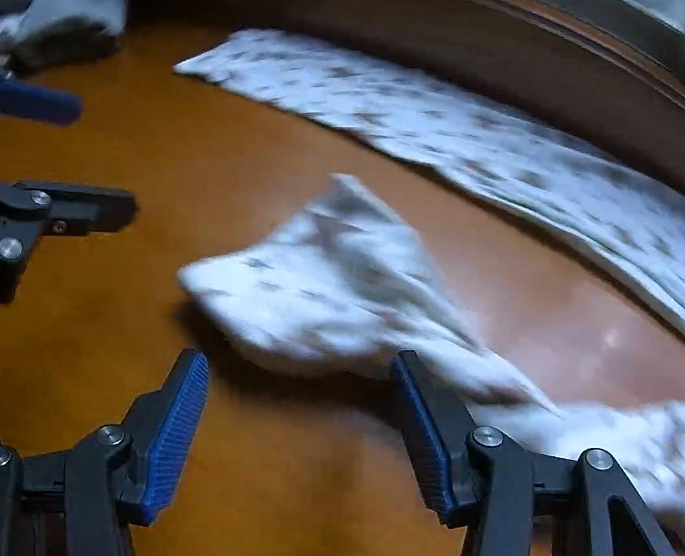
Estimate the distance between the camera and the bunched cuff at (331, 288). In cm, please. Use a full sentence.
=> By my estimate, the bunched cuff at (331, 288) is 16 centimetres from the camera.
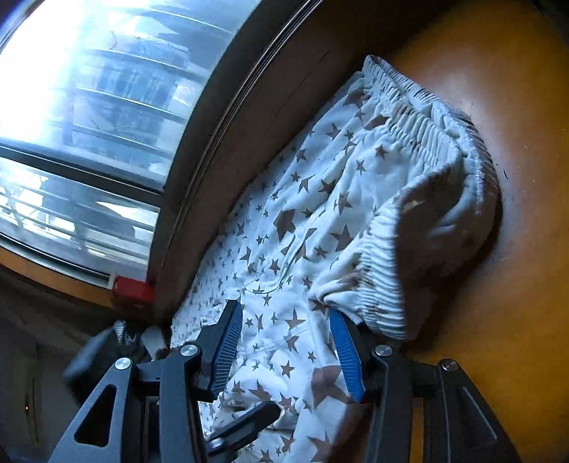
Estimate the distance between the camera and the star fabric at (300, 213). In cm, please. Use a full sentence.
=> By my estimate, the star fabric at (300, 213) is 22 centimetres from the camera.
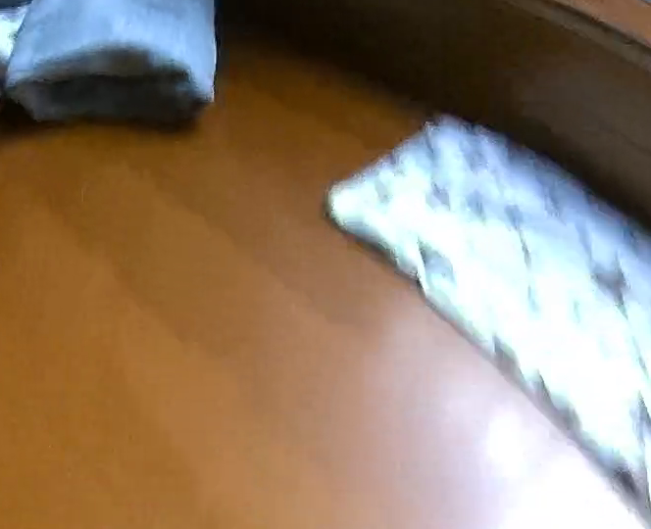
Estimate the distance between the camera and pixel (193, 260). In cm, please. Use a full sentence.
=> By my estimate, pixel (193, 260) is 30 centimetres from the camera.
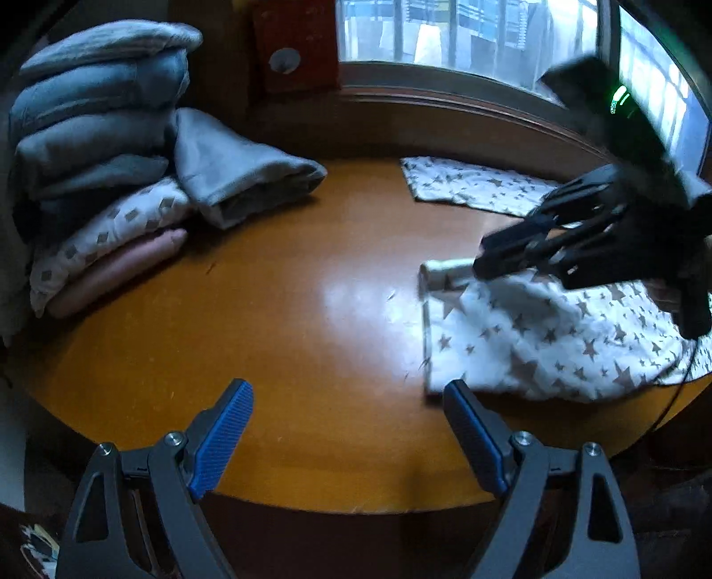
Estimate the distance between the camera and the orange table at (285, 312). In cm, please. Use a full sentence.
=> By my estimate, the orange table at (285, 312) is 20 centimetres from the camera.
